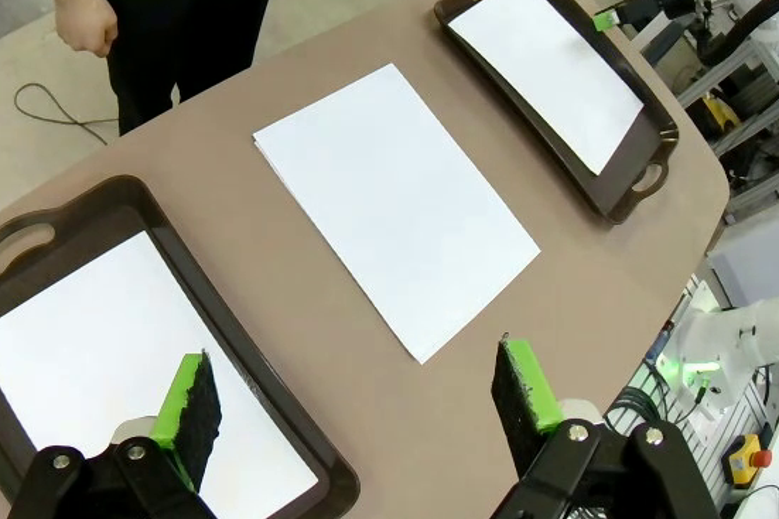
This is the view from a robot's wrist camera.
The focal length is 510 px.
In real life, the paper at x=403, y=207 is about thirty centimetres long.
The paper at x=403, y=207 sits fifty-six centimetres from the camera.
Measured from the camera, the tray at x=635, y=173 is sixty-six centimetres away.
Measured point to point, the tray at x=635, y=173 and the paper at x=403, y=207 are thirty-nine centimetres apart.
